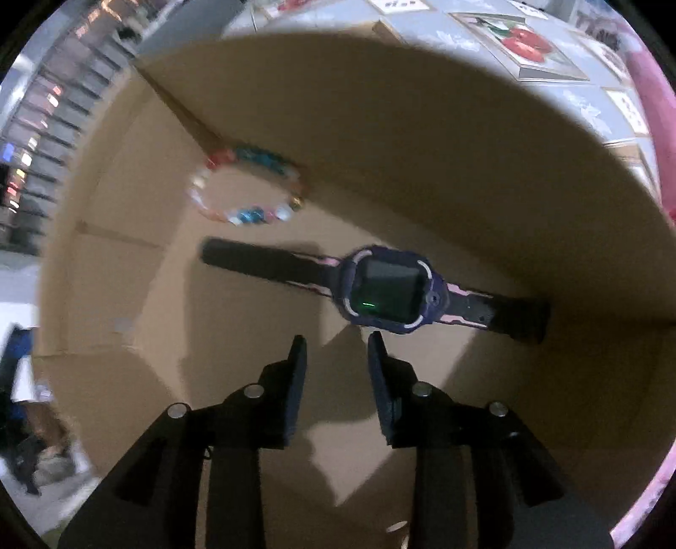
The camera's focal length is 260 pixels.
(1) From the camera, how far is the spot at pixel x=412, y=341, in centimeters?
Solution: about 16.7 cm
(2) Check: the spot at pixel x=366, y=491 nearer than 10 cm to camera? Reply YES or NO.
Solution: NO
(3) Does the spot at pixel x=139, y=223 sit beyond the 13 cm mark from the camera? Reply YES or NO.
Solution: YES
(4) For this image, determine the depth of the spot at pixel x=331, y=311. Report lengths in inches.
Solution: about 6.8 in
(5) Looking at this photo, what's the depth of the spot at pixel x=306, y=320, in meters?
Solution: about 0.177 m
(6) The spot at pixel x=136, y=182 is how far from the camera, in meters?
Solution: about 0.166 m
